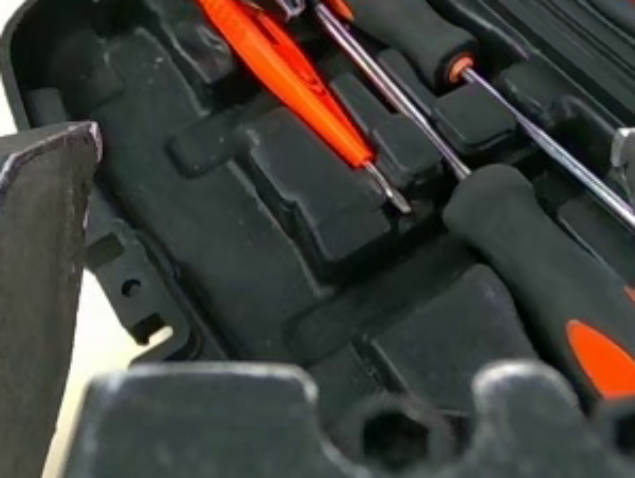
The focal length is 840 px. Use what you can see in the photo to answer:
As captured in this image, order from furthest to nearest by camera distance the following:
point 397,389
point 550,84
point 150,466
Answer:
1. point 550,84
2. point 397,389
3. point 150,466

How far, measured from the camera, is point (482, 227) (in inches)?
8.24

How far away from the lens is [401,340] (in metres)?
0.199

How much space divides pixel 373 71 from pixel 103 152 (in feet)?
0.285

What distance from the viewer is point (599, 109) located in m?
0.223

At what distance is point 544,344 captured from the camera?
19.6 cm

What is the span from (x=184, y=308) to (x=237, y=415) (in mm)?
157

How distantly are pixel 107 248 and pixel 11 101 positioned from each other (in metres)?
0.060

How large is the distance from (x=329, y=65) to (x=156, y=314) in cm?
9.7

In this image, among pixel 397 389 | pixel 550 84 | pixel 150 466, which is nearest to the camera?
pixel 150 466

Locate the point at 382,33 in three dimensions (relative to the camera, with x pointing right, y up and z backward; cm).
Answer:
(2.0, 6.2, -25.1)

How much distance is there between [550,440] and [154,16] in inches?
9.46

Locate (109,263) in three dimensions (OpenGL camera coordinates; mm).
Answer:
(-52, -6, -214)

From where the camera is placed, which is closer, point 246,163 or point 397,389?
point 397,389

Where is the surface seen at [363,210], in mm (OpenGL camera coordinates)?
(12, 8, -218)

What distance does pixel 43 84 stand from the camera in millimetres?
263

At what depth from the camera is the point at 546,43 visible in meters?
0.231

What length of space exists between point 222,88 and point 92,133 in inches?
6.10

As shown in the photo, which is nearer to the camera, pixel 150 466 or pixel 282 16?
pixel 150 466

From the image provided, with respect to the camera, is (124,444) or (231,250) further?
(231,250)

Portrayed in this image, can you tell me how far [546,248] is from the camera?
0.663 feet

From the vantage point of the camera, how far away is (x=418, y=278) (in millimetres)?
218

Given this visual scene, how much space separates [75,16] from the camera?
27.2 cm
